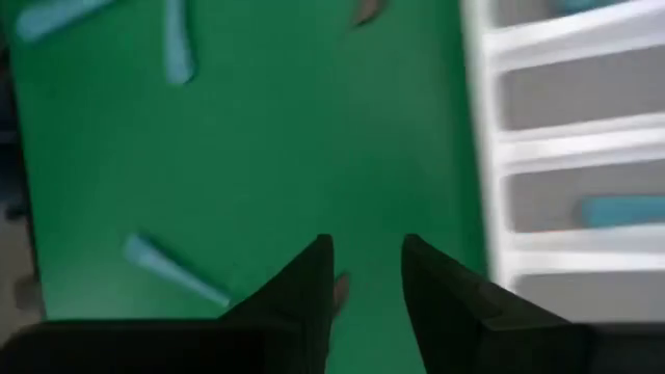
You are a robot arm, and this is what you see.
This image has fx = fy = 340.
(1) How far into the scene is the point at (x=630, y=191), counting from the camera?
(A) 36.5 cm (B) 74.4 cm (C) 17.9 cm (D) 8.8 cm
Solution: C
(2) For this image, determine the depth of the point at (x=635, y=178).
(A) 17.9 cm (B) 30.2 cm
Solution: A
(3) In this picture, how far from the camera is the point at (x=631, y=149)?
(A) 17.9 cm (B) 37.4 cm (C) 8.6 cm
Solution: A
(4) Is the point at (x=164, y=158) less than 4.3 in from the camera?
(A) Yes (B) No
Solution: B
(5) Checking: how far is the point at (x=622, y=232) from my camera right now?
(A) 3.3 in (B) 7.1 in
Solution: B
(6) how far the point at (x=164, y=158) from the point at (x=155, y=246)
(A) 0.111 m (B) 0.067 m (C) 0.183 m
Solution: B
